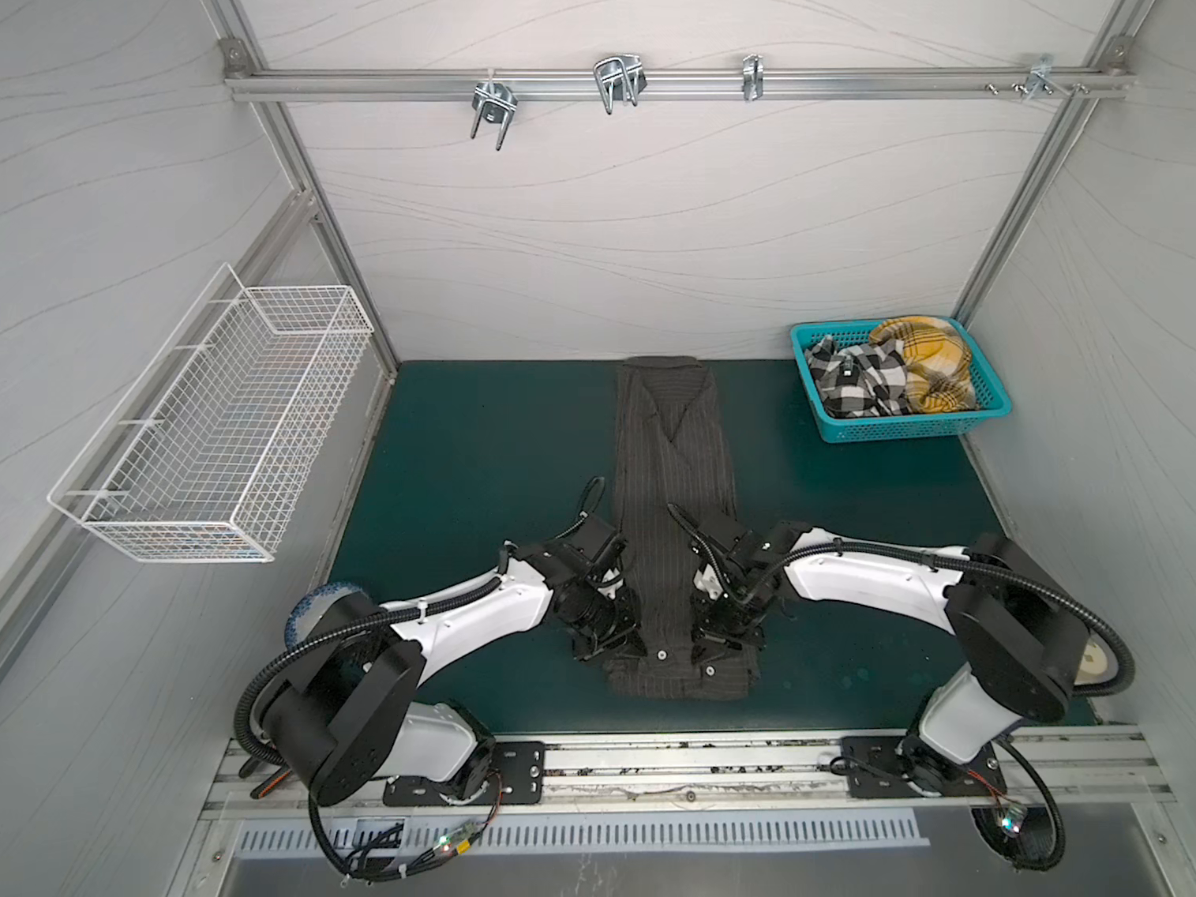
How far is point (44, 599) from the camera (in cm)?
51.2
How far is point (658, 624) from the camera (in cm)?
87.6
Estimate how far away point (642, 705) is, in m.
0.81
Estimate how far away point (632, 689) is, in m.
0.82
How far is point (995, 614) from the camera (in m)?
0.46
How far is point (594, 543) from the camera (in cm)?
70.8
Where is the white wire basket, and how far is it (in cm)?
(217, 451), 69.9 cm
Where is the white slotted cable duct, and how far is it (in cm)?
(420, 837), 70.7 cm
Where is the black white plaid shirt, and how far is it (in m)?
(853, 381), 1.082 m
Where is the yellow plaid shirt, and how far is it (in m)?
(939, 374), 1.082 m
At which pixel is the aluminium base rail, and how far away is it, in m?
(628, 774), 0.763 m
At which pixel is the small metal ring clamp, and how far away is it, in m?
(754, 85), 0.803 m
